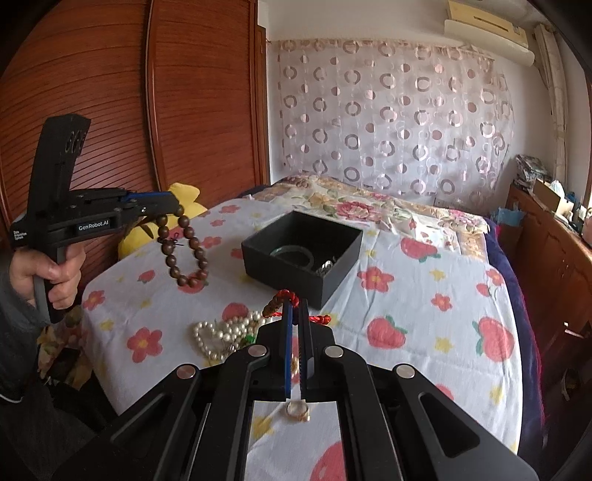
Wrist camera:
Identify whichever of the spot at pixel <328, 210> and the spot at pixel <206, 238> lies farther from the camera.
spot at pixel <328, 210>
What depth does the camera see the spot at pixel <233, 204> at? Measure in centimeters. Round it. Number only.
58
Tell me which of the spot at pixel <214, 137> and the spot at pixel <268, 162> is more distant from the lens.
spot at pixel <268, 162>
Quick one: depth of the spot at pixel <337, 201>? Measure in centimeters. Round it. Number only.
127
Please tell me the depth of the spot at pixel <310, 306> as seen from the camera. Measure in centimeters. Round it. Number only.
28
